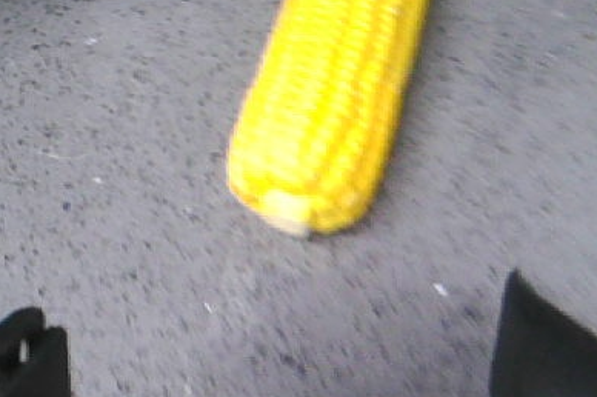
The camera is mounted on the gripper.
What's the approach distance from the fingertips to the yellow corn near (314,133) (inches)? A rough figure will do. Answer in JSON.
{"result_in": 5}
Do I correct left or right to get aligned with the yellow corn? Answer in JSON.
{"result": "right"}
